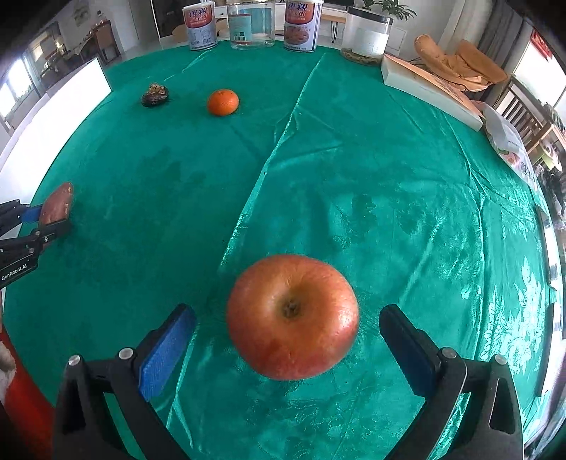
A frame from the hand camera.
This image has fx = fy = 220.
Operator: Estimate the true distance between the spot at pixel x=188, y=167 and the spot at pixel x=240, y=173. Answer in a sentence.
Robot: Taking depth into account, the spot at pixel x=188, y=167 and the spot at pixel x=240, y=173 are 51 millimetres apart.
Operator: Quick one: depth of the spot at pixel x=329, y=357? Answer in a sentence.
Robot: In camera coordinates, the spot at pixel x=329, y=357 has a depth of 87 millimetres.
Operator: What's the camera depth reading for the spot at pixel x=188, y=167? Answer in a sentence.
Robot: The spot at pixel x=188, y=167 appears at a camera distance of 172 millimetres.
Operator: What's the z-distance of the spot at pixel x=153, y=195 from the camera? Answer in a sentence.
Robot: The depth of the spot at pixel x=153, y=195 is 161 millimetres.
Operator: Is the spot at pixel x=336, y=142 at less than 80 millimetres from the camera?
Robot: no
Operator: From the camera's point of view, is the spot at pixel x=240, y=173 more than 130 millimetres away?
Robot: yes
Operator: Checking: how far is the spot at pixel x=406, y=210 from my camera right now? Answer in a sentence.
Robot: From where the picture was taken, the spot at pixel x=406, y=210 is about 166 millimetres away.
